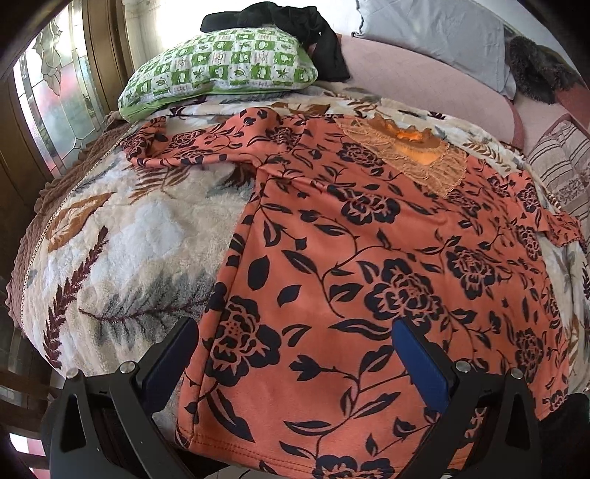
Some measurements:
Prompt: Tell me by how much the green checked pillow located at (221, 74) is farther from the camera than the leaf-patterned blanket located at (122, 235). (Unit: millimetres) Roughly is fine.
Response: 155 mm

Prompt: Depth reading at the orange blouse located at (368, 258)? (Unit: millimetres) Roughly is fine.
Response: 192 mm

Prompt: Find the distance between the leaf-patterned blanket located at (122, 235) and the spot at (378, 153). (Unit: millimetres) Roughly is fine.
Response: 376 mm

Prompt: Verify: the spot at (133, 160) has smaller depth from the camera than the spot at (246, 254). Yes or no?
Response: no

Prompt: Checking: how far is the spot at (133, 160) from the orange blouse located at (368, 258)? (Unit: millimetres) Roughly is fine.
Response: 347 mm

